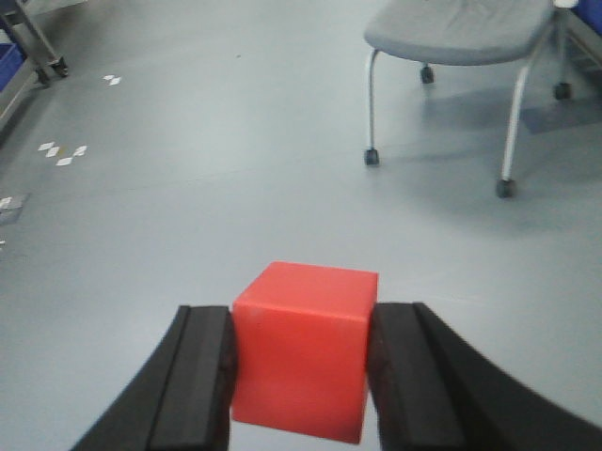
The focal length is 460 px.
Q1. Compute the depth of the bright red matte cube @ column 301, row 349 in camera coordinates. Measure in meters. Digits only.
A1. 0.11

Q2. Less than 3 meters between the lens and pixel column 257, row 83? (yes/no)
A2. yes

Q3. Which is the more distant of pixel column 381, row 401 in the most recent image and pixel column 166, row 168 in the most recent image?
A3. pixel column 166, row 168 in the most recent image

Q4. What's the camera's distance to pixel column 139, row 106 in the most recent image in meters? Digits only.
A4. 2.27

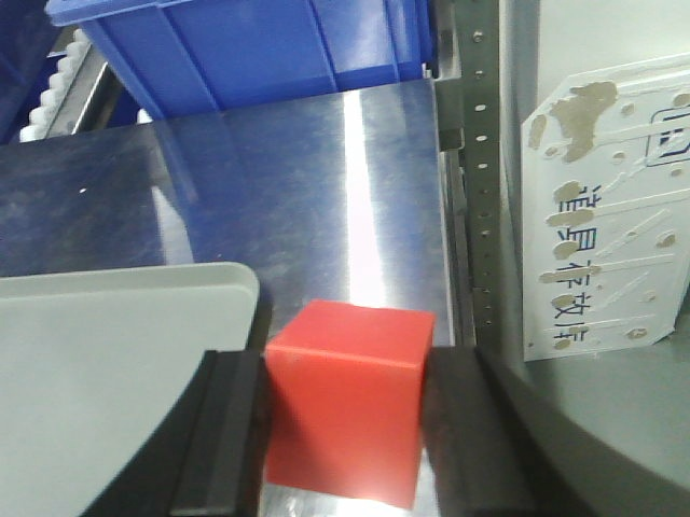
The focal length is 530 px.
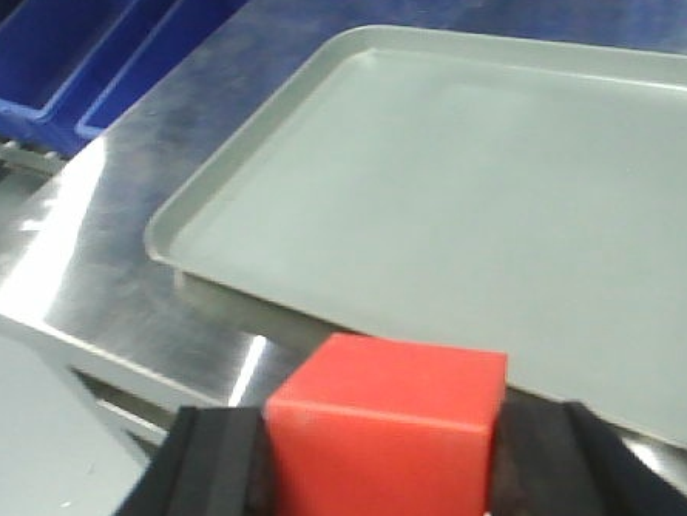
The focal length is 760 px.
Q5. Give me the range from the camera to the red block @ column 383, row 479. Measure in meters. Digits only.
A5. 0.11

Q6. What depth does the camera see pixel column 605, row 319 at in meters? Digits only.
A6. 0.33

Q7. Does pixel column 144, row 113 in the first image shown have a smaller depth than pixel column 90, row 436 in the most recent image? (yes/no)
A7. no

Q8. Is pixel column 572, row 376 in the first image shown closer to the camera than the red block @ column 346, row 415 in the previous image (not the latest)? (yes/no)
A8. no

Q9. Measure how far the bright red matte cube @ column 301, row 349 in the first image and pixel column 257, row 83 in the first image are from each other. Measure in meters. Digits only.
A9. 2.13

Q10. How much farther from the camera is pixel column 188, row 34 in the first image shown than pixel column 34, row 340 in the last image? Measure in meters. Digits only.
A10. 2.31

